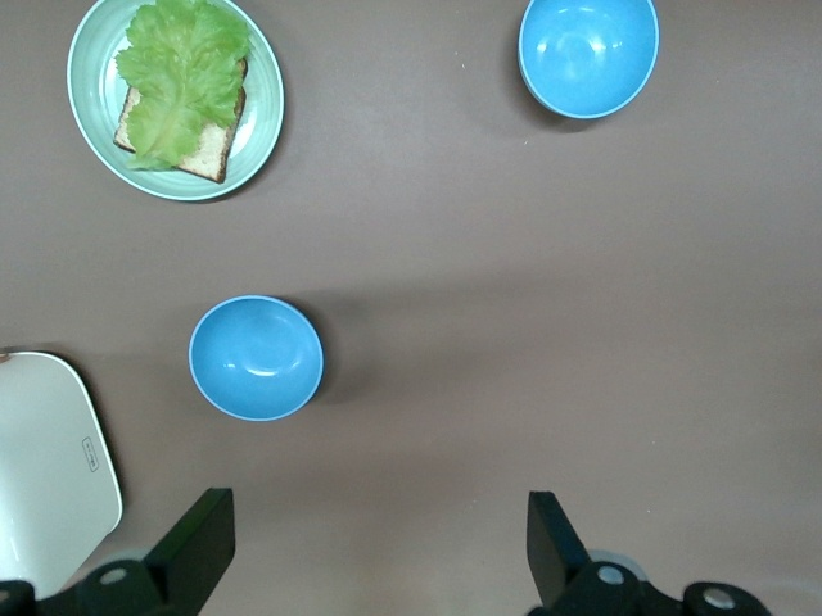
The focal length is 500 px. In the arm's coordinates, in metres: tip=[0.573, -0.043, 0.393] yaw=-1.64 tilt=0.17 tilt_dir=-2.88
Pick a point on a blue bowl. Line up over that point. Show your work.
Blue bowl: at (256, 357)
Going straight down, the gripper lands at: (384, 281)
Offset right in the picture ~ -0.143 m
Offset up in the picture ~ -0.077 m
Picture right, in the arm's axes = (cos(yaw), sin(yaw)) = (cos(-1.64), sin(-1.64)) = (-0.069, -0.998)
Picture up, in the arm's axes = (-sin(yaw), cos(yaw)) = (0.998, -0.069)
Move = offset right * picture right + offset up * picture up = -0.143 * (-0.069, -0.998) + (-0.077) * (0.998, -0.069) = (-0.067, 0.148) m
Target = tip + move = (0.573, -0.043) + (-0.067, 0.148) = (0.506, 0.105) m
Length of the move = sqrt((-0.067)**2 + 0.148**2) = 0.162 m
Lined up before the move (within 0.02 m)? 0.162 >= 0.02, so no
